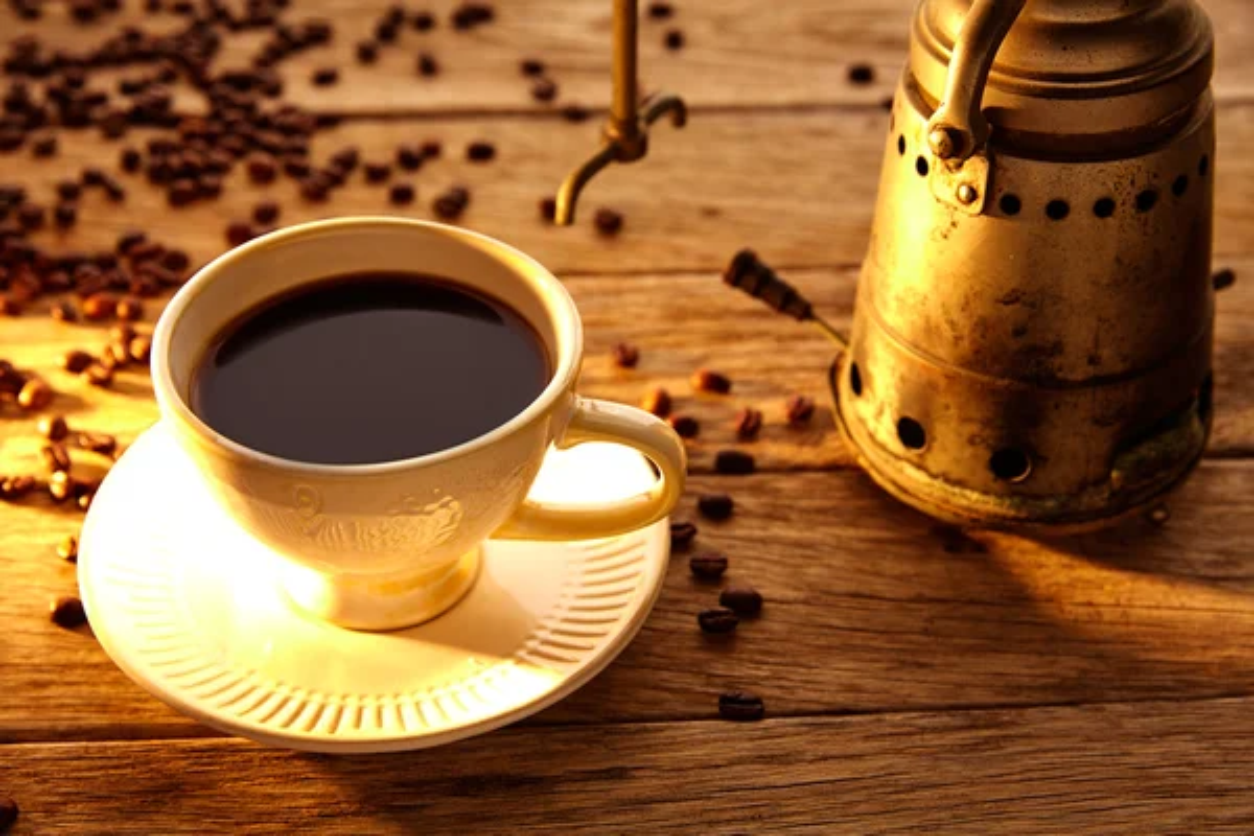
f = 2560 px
26 cm — is the cup handle seen at (x=615, y=511) closer than that to the camera? Format: JSON

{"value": false}

What's the distance from my viewpoint to the white saucer seen at (x=333, y=671)? Measure in centimetres. Format: JSON

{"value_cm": 61}

Nearer to camera: the surface at (x=623, y=132), or the white coffee cup seen at (x=421, y=498)? Format: JSON

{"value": "white coffee cup seen at (x=421, y=498)"}

Give the depth of the black coffee seen at (x=368, y=370) relative to the camera. Measure in centimetres. Format: JSON

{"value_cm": 63}

What's the as-the-crow-flies distance from the surface at (x=410, y=592) to the cup handle seen at (x=615, y=511)? Measure in centimetres. Format: JSON

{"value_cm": 5}

How far off is the surface at (x=410, y=592) from whoever took this picture? Measure in centimetres. Format: JSON

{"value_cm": 62}

